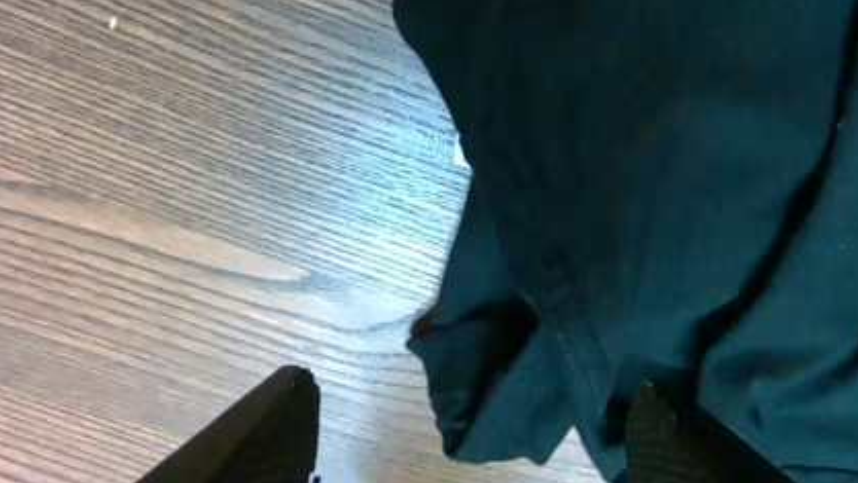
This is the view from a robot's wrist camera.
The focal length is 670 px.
the garment at [797, 126] distance (gripper tips)	5 inches.
